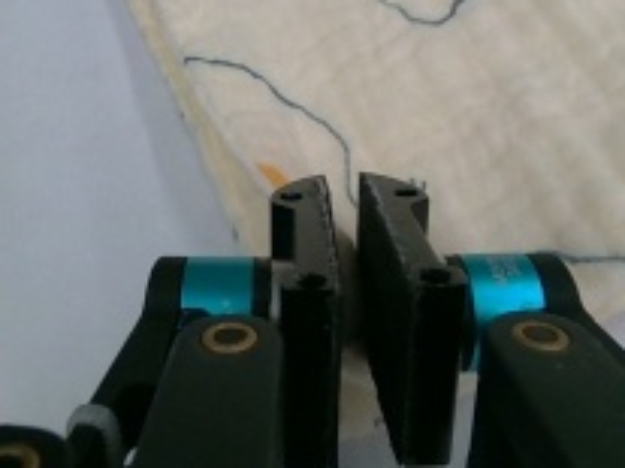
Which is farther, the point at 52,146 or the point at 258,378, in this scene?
the point at 52,146

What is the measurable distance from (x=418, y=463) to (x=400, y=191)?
0.038 metres

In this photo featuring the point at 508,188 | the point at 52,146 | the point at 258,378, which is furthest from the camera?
the point at 52,146

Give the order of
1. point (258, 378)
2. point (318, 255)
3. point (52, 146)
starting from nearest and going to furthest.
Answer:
point (258, 378), point (318, 255), point (52, 146)

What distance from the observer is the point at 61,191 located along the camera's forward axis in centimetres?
14.7

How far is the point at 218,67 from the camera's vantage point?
15.4 centimetres

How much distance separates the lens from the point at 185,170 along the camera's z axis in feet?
0.470

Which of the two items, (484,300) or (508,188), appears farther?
(508,188)

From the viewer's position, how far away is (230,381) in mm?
62

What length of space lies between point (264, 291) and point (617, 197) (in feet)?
0.241

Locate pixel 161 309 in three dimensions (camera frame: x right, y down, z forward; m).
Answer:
(-0.019, 0.009, 0.081)

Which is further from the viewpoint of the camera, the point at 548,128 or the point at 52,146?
the point at 52,146

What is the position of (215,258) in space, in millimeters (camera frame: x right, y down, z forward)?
(-13, 3, 87)

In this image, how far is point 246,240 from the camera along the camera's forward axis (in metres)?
0.128

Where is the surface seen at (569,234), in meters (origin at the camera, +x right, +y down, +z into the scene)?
(0.046, 0.000, 0.120)

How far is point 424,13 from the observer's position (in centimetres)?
15.0

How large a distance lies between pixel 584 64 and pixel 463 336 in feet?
0.271

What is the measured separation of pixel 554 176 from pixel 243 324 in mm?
79

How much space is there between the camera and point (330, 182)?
0.131 m

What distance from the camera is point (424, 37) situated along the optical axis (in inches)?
5.77

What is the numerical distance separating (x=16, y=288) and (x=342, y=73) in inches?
3.37

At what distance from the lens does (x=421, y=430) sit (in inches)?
3.16

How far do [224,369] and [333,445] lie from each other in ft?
0.072
